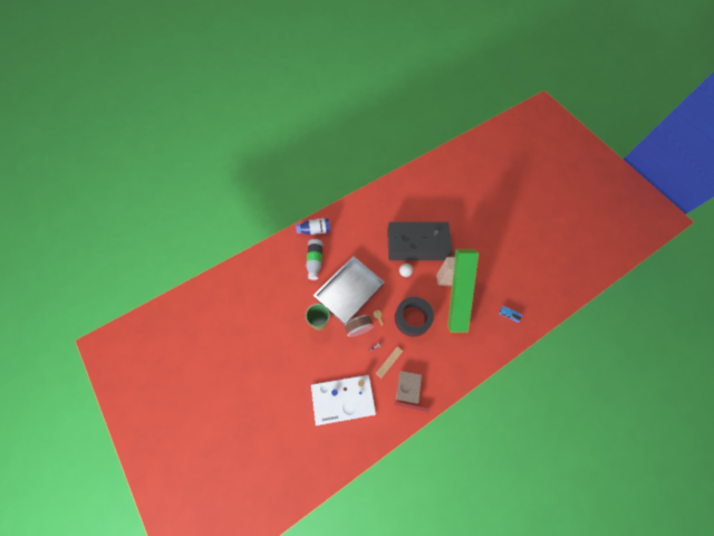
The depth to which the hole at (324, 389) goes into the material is 6 mm.
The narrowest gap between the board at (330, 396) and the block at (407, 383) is 66 mm.
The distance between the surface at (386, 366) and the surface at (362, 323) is 154 mm.
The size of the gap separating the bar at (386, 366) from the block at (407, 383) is 30 mm.
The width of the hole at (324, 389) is 24 mm.
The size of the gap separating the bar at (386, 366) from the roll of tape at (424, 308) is 45 mm.
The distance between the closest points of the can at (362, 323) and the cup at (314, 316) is 50 mm.
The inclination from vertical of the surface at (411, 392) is 84 deg.
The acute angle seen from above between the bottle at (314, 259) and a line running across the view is 89 deg.
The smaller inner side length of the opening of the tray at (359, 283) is 125 mm.
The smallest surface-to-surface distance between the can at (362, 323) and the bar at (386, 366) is 93 mm.
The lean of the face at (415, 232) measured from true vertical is 89 deg.
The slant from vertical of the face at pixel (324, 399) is 89 deg.
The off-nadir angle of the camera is 23 deg.
